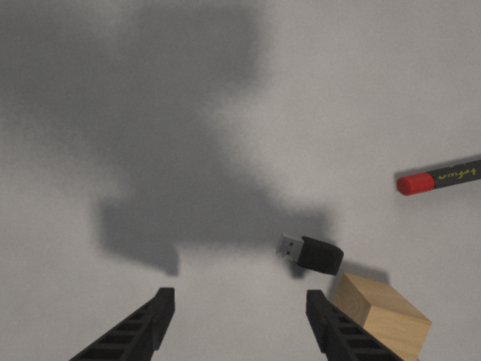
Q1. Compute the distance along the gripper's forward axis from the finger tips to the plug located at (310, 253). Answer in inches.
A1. 0.4in

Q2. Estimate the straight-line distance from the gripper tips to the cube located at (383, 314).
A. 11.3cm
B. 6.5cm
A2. B.

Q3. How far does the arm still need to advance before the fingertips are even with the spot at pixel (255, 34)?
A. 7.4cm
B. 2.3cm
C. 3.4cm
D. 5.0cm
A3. B.

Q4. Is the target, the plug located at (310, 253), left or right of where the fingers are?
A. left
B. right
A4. B.

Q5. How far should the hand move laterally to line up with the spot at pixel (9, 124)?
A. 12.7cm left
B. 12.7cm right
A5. A.

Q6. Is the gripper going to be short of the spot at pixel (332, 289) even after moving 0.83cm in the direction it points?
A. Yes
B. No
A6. A.

